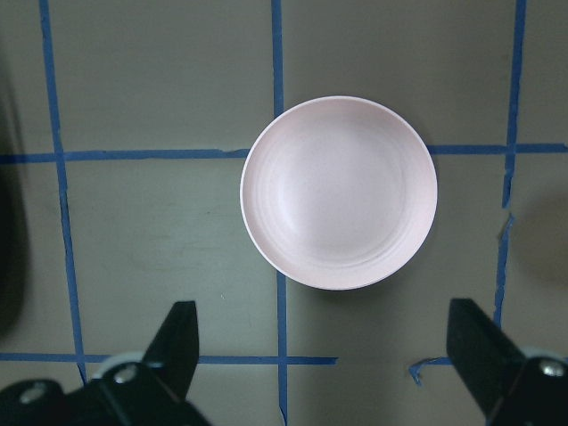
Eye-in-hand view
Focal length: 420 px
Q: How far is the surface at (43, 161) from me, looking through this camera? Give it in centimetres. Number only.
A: 45.9
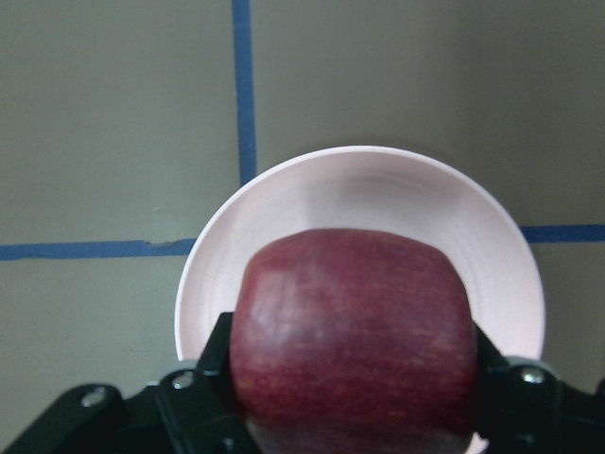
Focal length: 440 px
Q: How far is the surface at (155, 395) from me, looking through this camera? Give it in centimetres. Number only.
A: 10.1
